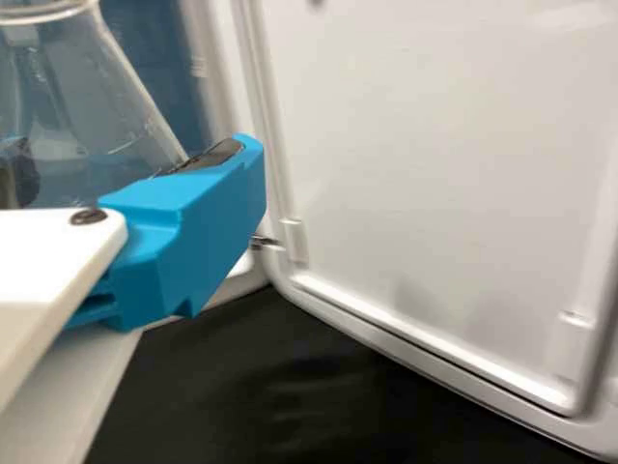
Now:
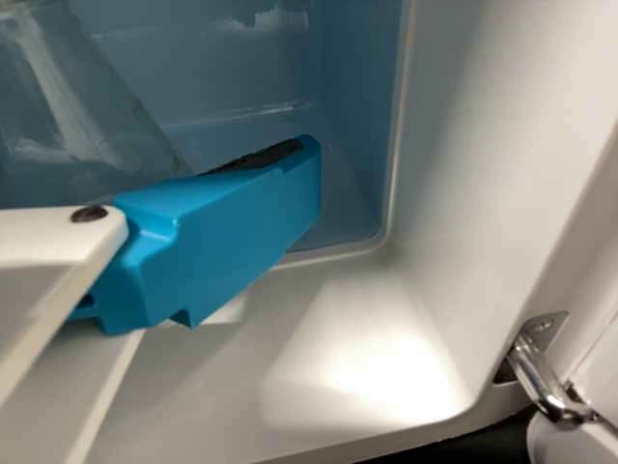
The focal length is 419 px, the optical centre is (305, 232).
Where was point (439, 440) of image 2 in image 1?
[251, 289]
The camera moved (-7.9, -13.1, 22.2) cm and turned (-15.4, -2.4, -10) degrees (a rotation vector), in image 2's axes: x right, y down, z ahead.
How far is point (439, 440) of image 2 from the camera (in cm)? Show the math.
Match in image 1: (251, 289)
Lens distortion: small
With the camera's turn undone = (251, 289) rotated by (15.4, 2.4, 10) degrees = (269, 168)
Parallax in y = 168 - 440 = -272 px
Pixels from centre = 168 - 232 = -64 px
Depth = (focal length * move down - pixels from centre * move ahead) / parallax = (419 * (-13.1) - (-64) * 22.2) / (-272) = (-5488.9 - (-1420.8)) / (-272) = -4068.1 / (-272) = 15.0 cm
